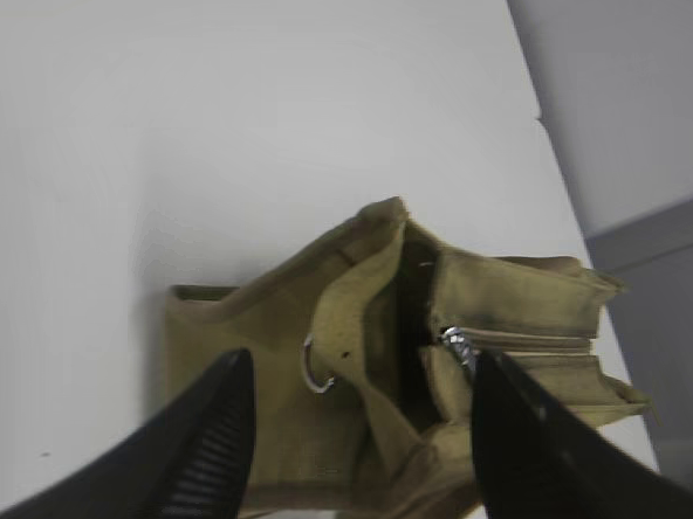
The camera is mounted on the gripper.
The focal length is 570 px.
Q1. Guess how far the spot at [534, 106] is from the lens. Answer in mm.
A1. 896 mm

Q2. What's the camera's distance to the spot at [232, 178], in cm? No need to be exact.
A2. 44 cm

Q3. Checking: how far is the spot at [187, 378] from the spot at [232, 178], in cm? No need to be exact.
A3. 16 cm

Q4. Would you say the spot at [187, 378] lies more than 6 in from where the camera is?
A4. yes

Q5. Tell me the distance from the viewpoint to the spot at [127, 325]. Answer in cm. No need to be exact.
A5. 35 cm

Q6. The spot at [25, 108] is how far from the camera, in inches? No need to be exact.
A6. 14 in

